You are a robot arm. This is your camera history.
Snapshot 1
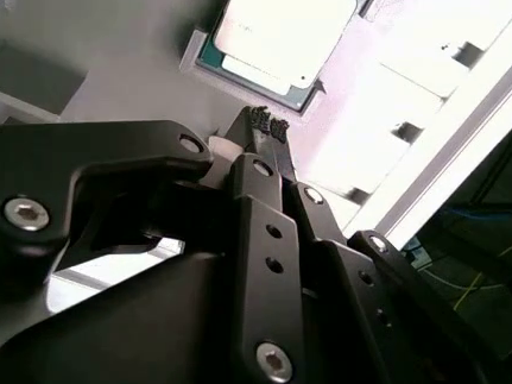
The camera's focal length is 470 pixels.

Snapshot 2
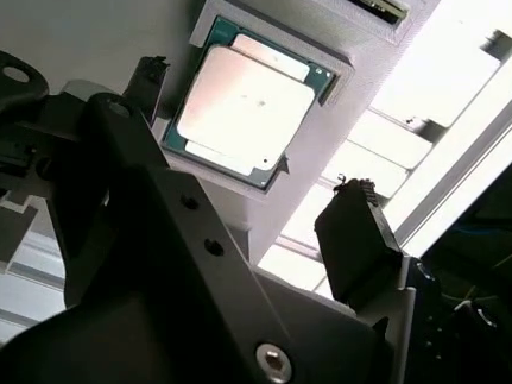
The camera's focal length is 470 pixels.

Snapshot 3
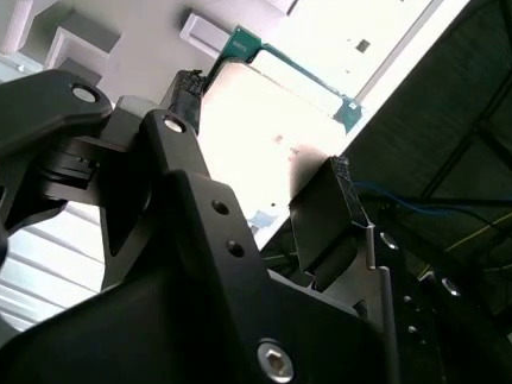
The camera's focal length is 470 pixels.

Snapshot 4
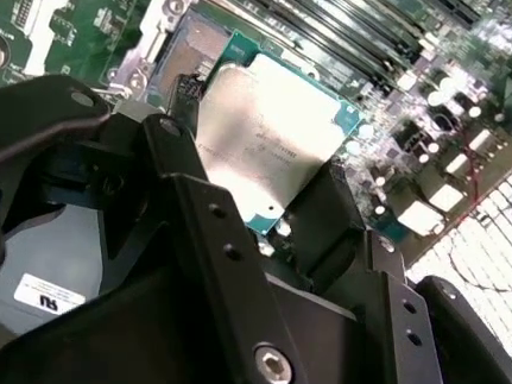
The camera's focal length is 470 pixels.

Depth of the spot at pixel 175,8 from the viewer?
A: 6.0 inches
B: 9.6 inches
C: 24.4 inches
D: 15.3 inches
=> B
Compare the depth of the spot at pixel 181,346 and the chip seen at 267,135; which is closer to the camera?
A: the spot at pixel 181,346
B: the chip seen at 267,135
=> A
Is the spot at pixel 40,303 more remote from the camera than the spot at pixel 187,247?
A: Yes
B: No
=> A
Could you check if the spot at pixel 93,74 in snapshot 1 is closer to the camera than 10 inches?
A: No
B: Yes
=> B
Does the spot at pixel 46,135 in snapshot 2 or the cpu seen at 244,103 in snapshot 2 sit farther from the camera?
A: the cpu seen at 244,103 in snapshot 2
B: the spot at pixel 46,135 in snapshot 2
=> A
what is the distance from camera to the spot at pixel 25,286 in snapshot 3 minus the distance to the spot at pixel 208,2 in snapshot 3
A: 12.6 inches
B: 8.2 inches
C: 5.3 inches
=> C
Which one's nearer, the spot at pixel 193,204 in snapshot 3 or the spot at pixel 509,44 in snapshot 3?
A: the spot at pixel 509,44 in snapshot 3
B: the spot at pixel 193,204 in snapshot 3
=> B
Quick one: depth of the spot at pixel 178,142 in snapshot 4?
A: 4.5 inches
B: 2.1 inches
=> A
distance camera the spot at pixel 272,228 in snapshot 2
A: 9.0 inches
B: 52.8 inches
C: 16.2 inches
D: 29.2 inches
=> A
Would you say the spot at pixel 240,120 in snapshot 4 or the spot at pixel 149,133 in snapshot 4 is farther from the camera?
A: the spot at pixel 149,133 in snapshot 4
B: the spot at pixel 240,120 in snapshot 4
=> B
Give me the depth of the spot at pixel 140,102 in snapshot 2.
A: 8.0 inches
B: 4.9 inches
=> B
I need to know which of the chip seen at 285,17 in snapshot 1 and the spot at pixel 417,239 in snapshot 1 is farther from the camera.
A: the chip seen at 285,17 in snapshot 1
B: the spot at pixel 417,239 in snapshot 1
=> B
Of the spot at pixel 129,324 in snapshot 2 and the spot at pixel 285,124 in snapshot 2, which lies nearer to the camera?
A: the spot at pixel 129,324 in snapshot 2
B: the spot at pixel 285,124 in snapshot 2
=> A
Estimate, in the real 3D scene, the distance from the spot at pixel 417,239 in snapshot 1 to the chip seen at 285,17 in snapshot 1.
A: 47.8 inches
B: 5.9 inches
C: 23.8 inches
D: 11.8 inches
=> A
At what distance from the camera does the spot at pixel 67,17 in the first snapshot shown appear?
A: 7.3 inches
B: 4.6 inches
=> A
